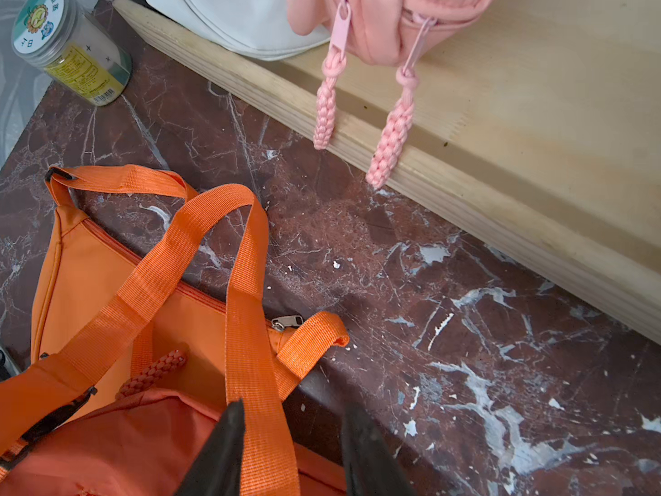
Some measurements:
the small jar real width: 3.0 inches
